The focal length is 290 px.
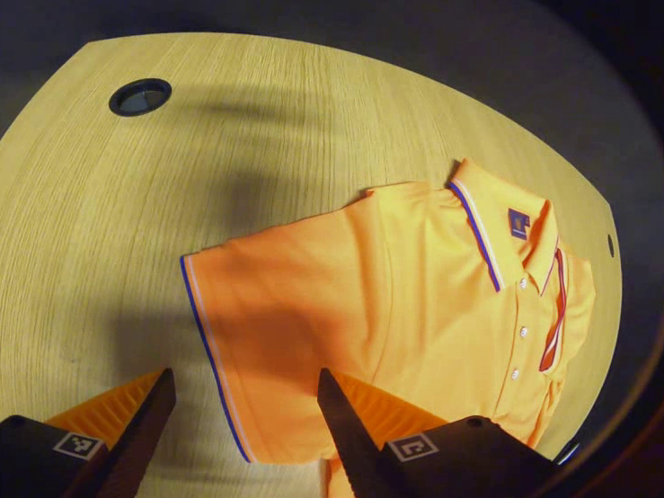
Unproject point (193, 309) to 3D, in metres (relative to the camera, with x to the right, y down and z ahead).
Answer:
(-0.075, 0.039, 0.143)

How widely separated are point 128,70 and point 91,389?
32.3cm

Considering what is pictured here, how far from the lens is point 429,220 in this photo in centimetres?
21.1

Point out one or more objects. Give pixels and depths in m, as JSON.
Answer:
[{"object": "wooden table", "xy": [66, 223], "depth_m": 0.129}, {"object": "orange polo shirt", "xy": [416, 304], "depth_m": 0.188}]

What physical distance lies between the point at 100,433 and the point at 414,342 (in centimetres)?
18.2

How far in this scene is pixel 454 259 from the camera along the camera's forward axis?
0.211 m

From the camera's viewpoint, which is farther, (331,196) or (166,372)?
(331,196)

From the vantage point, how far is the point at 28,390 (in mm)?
84

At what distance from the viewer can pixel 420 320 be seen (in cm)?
18.6

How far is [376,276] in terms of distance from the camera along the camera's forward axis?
7.16 inches

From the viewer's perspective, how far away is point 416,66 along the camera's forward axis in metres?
0.301

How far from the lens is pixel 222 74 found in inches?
8.09

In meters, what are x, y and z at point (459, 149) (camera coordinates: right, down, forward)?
(0.142, -0.114, 0.267)

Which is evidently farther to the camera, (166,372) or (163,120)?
(163,120)

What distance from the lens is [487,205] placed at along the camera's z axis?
0.773 feet

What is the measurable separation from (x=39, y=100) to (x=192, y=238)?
0.271m

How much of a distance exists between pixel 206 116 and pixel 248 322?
175 millimetres

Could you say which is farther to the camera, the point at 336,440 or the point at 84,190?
the point at 84,190
